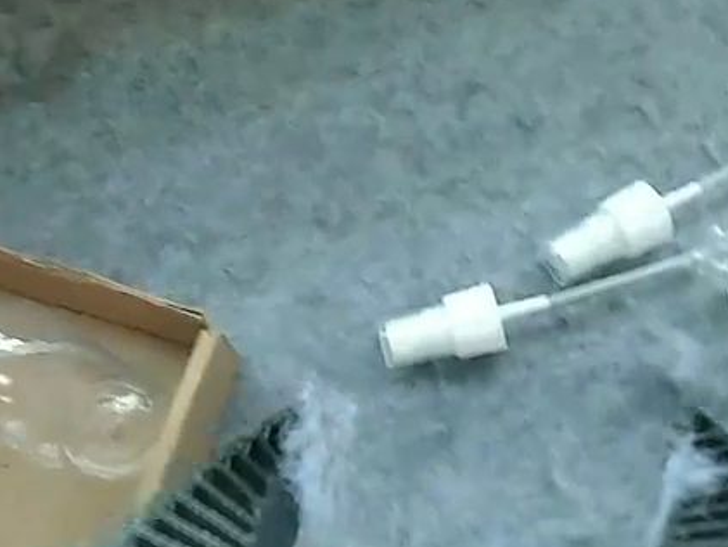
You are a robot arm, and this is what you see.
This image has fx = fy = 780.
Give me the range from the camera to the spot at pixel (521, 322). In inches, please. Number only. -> 10.7
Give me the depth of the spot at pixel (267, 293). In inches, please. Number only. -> 11.3
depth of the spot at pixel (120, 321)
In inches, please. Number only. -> 11.2
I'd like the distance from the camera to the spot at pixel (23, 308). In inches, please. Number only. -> 11.5
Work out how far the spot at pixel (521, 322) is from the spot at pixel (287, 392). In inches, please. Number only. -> 3.4
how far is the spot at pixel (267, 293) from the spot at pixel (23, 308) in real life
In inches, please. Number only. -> 3.7
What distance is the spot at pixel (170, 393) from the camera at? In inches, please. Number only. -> 10.8
